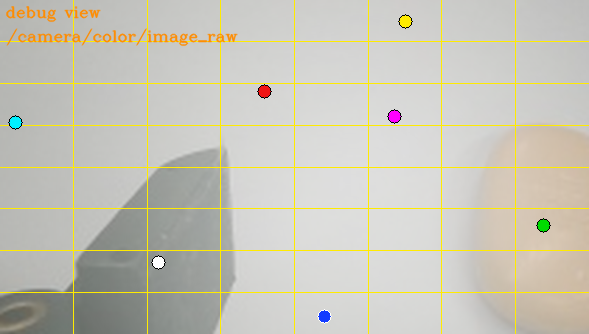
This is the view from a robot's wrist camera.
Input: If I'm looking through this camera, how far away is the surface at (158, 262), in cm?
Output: 7.3 cm
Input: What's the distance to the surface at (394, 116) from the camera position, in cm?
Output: 27.6 cm
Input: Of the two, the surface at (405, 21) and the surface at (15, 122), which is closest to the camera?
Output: The surface at (15, 122)
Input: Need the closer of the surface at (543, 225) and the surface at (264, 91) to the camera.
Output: The surface at (543, 225)
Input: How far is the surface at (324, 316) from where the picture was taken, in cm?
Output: 21.8 cm
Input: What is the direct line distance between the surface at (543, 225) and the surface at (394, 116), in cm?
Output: 8.9 cm
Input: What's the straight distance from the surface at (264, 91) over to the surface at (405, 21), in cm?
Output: 9.0 cm
